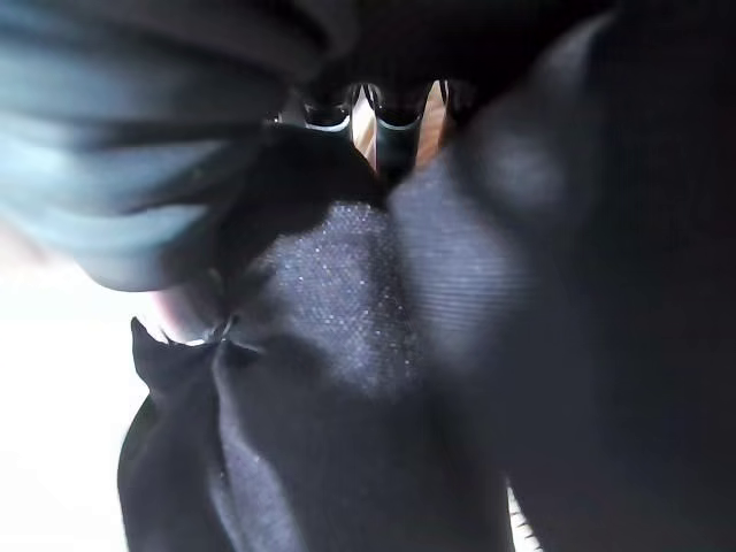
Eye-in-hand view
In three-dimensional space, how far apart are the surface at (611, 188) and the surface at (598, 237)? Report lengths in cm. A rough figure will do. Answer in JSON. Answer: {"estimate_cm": 1}
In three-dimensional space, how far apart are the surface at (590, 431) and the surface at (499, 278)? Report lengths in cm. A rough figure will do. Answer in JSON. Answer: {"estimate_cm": 3}
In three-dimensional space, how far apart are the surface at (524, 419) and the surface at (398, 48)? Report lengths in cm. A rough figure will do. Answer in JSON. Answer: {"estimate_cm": 8}
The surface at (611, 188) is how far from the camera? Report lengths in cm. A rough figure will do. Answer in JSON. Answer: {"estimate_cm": 7}
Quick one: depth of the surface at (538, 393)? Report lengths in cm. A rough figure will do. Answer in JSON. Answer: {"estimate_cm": 8}
